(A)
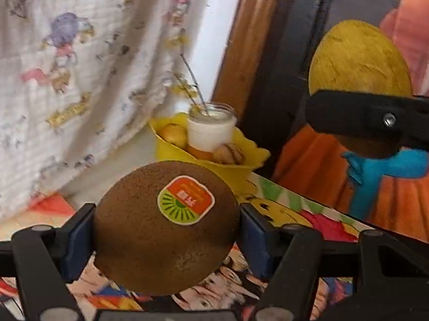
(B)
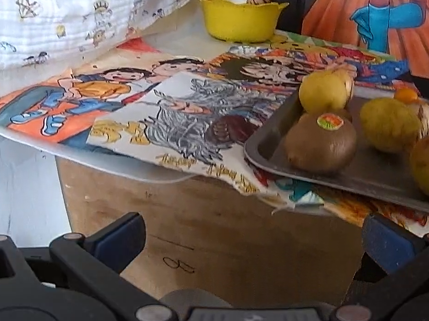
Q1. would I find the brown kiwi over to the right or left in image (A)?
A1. Left

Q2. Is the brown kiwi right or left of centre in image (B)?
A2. Right

